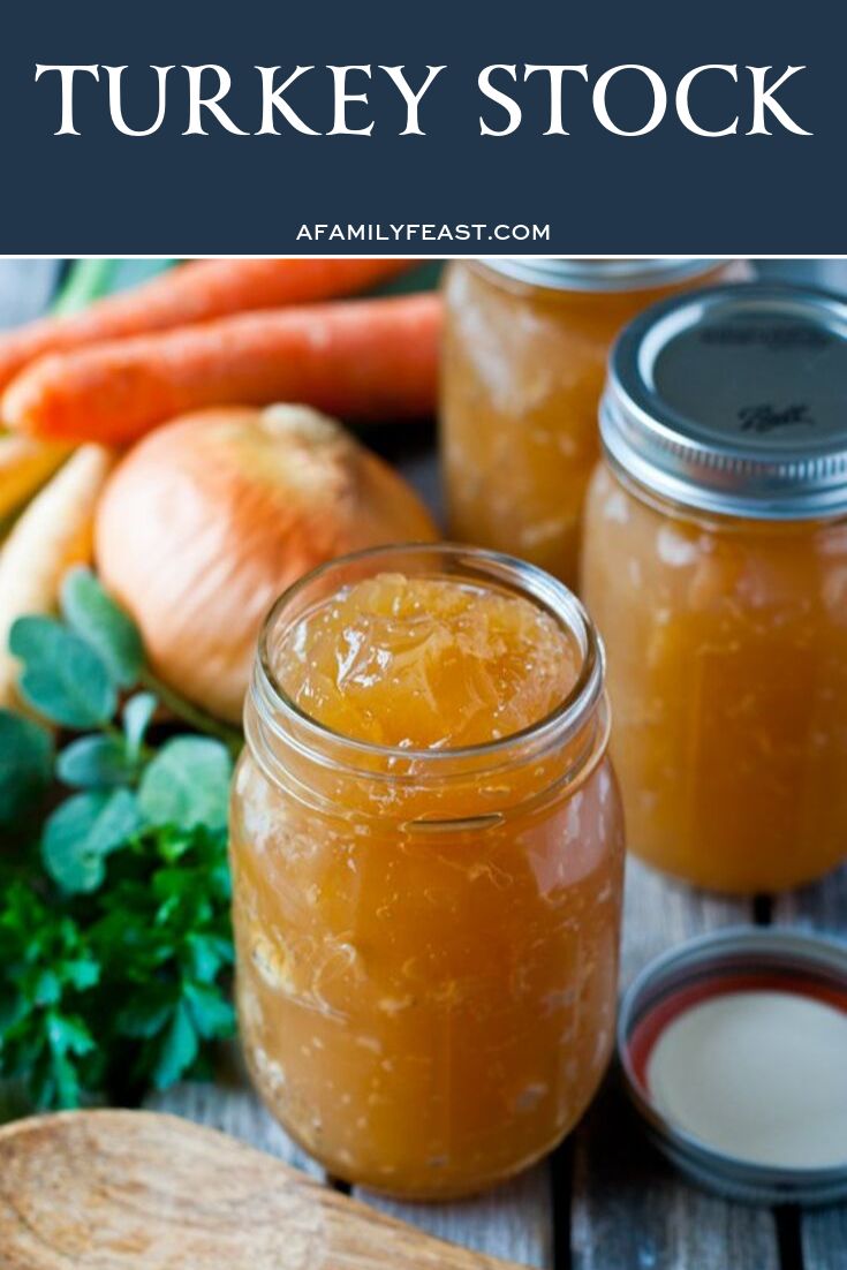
The metal canning lid @ (598, 271) — depth? Reply in plain English.
Answer:
Maybe 0.769 metres.
Before I pick it up, is the onion @ (237, 533) wider than 0.04 metres? Yes or no?
Answer:
Yes.
From the image, estimate how long the jar rim @ (469, 571) really is. Reply in plain English.
Answer:
around 0.074 metres
How far does the metal canning lid @ (598, 271) extend at its longest? Reply in plain English.
Answer:
Around 0.059 metres, longest side.
Who is nearer to the camera, the onion @ (237, 533) or the jar rim @ (469, 571)? Reply in plain English.
Answer:
That would be the jar rim.
